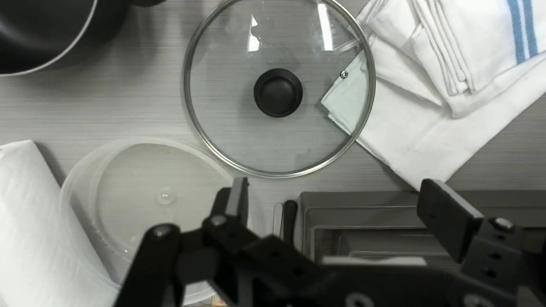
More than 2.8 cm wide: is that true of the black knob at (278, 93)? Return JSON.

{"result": true}

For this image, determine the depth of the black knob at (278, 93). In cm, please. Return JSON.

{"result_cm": 36.7}

